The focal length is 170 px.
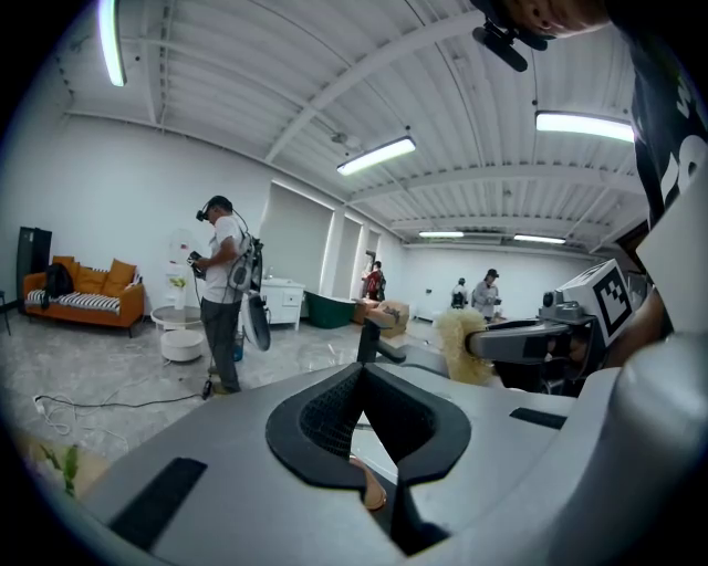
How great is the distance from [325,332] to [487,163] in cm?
357.8

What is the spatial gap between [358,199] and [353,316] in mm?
2555

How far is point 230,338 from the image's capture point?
1030 millimetres

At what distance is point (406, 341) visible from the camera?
9.989 feet

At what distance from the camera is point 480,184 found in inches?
83.78

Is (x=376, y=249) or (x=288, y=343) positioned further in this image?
(x=376, y=249)

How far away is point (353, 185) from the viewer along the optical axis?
3.109 metres

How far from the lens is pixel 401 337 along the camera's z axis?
3.179 metres

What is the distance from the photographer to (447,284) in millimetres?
4700

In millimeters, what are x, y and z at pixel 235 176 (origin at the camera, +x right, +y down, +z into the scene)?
(-1887, -1621, 1971)

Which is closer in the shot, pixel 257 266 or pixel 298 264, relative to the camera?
pixel 257 266

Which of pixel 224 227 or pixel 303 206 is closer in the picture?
pixel 224 227

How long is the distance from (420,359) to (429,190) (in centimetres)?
313.1

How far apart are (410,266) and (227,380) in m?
5.458

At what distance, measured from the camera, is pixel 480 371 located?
135 mm

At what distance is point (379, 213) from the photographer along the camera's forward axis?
4.299 m

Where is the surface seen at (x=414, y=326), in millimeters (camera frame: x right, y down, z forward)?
(1469, 1183, 4218)
